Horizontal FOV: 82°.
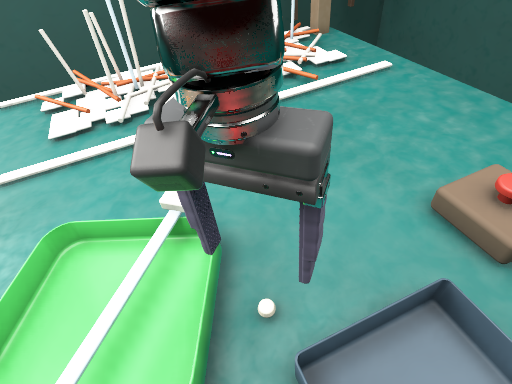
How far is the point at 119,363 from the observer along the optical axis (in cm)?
38.9

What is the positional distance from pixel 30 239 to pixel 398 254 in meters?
0.67

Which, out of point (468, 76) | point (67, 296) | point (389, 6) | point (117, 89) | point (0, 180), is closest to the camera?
point (67, 296)

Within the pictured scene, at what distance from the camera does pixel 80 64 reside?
1928 mm

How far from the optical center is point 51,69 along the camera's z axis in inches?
74.16

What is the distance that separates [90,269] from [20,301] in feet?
0.33

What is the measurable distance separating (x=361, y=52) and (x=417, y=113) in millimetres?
431

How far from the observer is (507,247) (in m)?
0.41

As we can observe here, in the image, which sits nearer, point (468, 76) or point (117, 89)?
point (117, 89)

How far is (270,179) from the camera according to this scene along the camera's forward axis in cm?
19.9

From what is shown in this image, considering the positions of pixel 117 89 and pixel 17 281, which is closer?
pixel 17 281

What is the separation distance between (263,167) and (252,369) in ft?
0.99

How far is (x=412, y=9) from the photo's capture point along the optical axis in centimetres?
228.1

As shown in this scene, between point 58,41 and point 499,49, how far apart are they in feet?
8.91

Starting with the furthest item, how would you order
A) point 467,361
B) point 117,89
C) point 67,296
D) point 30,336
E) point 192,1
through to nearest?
1. point 117,89
2. point 67,296
3. point 30,336
4. point 467,361
5. point 192,1

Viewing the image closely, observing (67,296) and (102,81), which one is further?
(102,81)

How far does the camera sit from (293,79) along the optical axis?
953 millimetres

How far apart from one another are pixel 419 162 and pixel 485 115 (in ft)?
0.86

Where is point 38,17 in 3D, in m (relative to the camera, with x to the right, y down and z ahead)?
(-1.255, -1.007, 1.706)

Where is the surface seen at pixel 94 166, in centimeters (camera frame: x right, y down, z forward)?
(-39.3, -6.2, 72.0)

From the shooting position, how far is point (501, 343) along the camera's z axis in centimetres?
32.7

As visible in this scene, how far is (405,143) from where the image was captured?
0.66 meters

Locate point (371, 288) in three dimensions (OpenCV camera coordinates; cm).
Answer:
(16.9, 14.1, 43.3)
